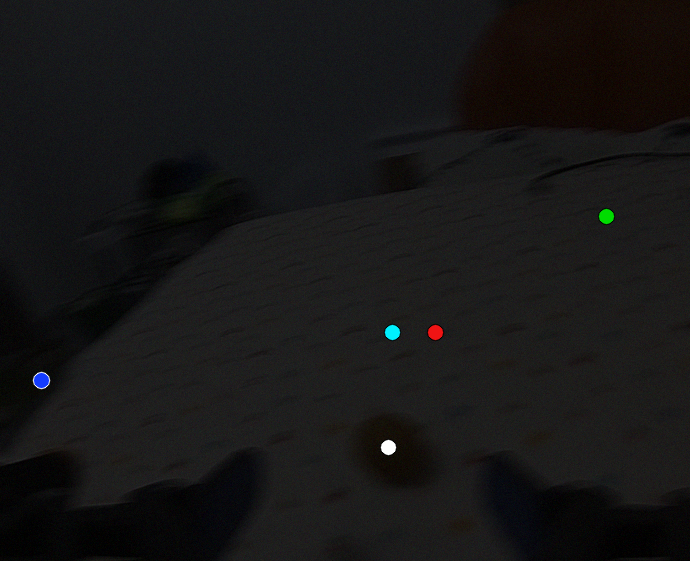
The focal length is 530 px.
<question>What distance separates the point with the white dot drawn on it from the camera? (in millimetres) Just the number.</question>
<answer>188</answer>
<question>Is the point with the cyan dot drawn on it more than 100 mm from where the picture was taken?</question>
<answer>yes</answer>
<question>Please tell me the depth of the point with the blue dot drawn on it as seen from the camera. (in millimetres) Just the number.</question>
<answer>2100</answer>
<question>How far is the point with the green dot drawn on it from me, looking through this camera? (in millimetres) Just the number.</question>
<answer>342</answer>
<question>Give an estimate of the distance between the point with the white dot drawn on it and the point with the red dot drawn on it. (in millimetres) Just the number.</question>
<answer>98</answer>
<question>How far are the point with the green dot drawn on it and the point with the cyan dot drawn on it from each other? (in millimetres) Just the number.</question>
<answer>182</answer>
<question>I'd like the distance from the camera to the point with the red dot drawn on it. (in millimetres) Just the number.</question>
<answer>274</answer>
